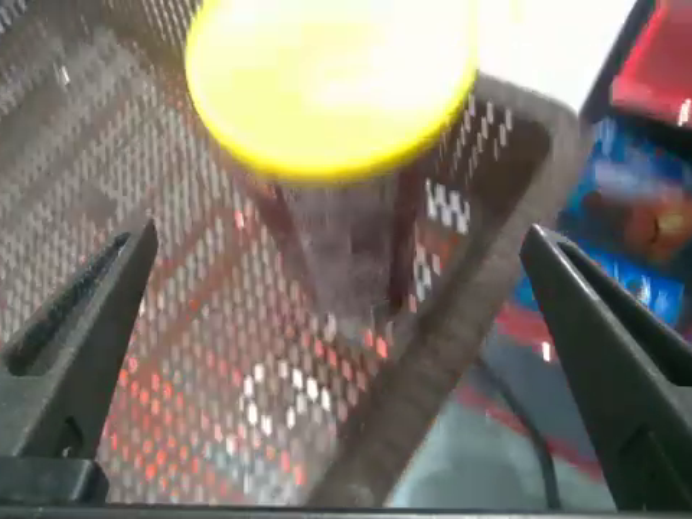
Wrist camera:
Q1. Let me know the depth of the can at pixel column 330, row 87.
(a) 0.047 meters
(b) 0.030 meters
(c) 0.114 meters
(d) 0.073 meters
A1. c

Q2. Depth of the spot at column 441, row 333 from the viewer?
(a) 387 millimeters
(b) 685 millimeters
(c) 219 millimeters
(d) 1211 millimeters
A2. c

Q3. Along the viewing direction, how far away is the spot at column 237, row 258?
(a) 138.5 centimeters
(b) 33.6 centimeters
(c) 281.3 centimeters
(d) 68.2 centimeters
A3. b

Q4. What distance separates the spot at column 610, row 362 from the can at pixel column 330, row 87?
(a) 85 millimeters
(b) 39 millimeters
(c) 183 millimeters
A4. a

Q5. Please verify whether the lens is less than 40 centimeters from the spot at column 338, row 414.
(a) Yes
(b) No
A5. a

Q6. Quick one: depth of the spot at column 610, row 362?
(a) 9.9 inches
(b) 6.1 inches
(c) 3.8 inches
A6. c

